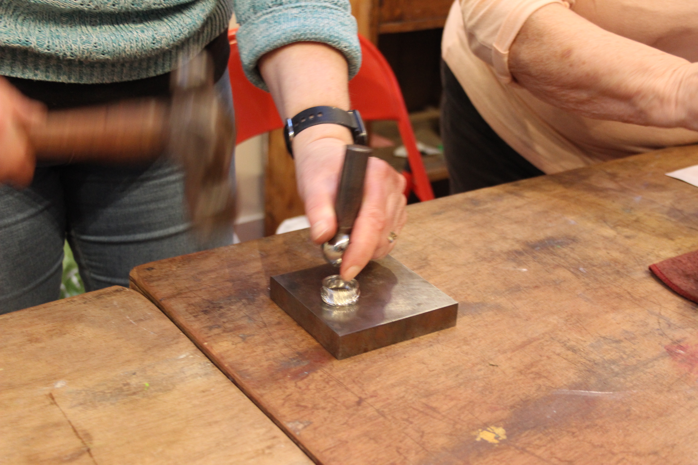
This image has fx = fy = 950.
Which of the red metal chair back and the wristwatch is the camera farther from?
the red metal chair back
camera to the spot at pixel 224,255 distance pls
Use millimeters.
754 mm
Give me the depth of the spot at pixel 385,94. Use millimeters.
1184 mm
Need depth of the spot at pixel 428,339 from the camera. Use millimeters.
664 mm
